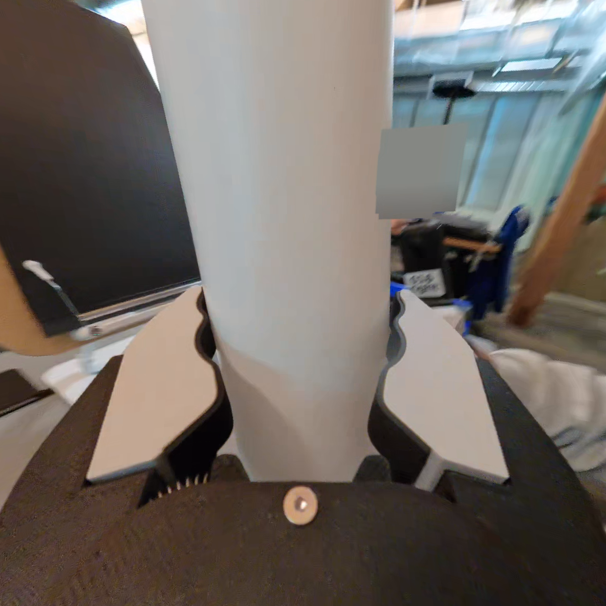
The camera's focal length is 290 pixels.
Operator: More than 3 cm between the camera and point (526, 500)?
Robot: yes
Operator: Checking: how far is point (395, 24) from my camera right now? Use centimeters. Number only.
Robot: 391.4
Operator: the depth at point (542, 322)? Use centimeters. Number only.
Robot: 280.6
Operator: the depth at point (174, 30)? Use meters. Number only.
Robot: 0.069
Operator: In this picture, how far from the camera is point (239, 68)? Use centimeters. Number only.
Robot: 6.8
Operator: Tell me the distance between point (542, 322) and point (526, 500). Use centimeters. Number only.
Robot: 359.8
